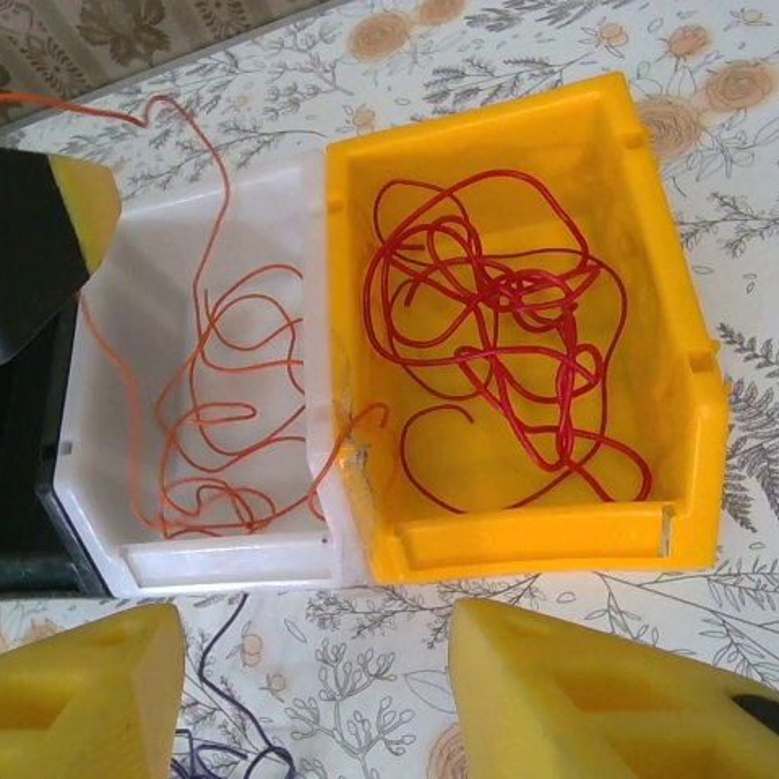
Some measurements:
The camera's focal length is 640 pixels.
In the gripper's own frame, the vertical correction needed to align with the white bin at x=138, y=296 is 2.2cm down.
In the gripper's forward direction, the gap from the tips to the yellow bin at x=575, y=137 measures 19.9cm.
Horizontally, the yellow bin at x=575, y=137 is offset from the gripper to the right.
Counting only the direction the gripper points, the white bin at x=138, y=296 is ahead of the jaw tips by 24.3cm.
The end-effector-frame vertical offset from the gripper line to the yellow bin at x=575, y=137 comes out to 5.7cm up.
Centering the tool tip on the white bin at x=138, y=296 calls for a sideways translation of 8.5cm left.
